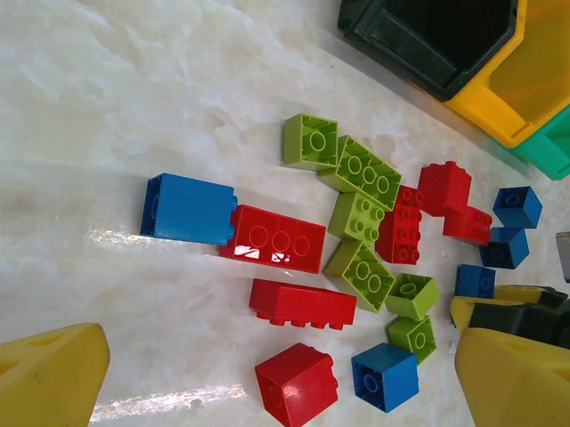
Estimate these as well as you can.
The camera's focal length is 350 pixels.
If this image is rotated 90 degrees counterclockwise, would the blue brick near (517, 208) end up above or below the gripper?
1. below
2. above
2
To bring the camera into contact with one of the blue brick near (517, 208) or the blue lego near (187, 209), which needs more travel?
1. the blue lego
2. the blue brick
2
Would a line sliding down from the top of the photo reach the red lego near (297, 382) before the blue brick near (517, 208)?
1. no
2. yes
1
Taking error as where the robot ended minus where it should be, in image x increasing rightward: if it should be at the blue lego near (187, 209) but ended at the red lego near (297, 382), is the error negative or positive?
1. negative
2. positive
2
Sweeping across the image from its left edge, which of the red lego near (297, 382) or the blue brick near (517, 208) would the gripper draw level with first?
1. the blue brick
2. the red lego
2
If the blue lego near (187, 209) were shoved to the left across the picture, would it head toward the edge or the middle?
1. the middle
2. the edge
2
